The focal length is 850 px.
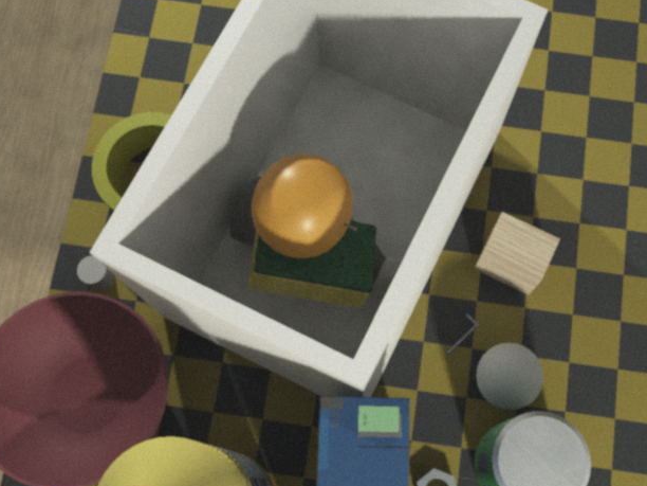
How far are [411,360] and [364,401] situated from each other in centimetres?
22.0

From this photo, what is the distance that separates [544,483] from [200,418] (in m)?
0.30

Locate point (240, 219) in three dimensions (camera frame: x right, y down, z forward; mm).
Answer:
(-71, -20, 738)

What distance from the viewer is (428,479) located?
0.71 meters

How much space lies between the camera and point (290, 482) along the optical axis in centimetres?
73.2

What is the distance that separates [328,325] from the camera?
0.77m

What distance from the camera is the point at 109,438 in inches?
29.23

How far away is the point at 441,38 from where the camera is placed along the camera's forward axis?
682 millimetres

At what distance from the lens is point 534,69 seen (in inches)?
32.71

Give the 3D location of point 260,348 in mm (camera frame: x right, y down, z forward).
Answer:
(-45, 76, 615)

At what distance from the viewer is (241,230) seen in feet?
2.44

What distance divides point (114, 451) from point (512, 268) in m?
0.37

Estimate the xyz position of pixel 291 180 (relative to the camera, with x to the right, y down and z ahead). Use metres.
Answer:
(-0.023, -0.044, 0.605)

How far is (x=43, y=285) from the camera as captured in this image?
1662mm

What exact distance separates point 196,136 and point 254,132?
0.13 m

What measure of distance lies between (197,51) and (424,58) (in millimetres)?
247

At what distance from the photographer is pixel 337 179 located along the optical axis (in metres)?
0.62

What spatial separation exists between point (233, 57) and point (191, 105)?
4.9 cm
